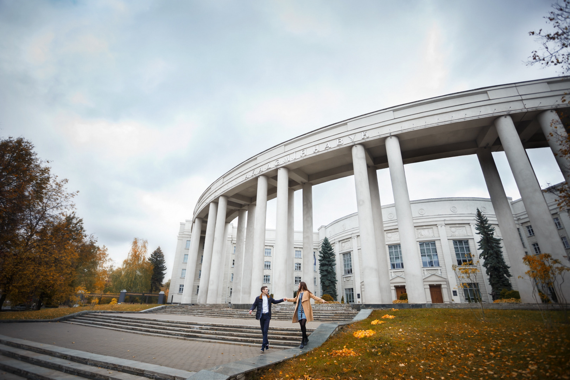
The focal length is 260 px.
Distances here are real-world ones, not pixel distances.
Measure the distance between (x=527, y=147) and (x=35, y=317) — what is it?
107 ft

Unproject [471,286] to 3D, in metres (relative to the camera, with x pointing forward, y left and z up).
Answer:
(27.69, -19.97, -10.37)

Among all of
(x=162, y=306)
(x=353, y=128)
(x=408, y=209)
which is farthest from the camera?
(x=162, y=306)

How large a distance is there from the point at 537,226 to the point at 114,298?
3684cm

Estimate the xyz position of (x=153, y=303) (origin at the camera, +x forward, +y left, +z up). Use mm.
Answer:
(32750, 16632, -14361)

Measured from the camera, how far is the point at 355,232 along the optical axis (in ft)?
114

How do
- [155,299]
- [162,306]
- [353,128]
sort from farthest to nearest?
[155,299]
[162,306]
[353,128]

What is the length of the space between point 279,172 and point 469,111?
1295cm

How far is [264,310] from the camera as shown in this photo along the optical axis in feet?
21.9

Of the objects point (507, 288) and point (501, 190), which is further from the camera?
point (507, 288)

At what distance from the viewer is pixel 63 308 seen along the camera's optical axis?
66.4 ft

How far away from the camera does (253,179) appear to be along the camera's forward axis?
23.1m

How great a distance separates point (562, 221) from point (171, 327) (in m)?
30.7

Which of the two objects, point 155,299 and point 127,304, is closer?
point 127,304

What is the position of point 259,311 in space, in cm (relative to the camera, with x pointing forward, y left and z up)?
(688, 69, -324)

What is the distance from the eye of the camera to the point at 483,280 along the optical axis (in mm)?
27188

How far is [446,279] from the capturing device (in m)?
28.0

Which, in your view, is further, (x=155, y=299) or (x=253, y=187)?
(x=155, y=299)

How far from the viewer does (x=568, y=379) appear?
233cm

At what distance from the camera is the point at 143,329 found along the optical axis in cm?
1109

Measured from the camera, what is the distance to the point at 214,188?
2767cm

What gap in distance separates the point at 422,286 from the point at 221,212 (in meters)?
18.4

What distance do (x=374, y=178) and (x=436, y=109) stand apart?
6.07 meters
